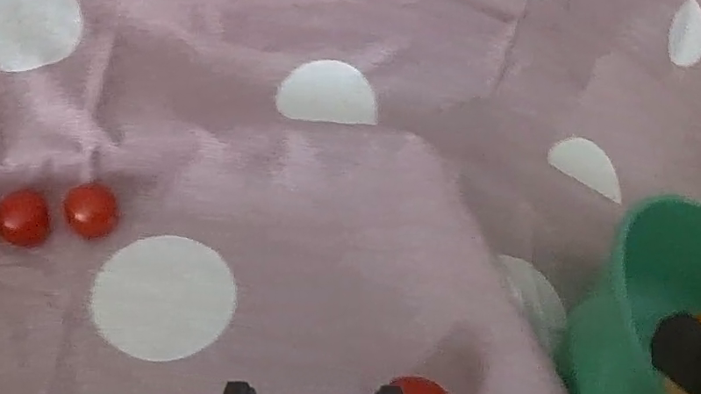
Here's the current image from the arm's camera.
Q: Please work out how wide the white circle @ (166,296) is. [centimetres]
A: 6.9 centimetres.
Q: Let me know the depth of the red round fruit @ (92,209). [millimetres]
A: 243 millimetres.
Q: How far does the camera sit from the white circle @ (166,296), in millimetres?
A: 243 millimetres.
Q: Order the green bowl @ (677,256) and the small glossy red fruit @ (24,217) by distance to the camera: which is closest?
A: The small glossy red fruit.
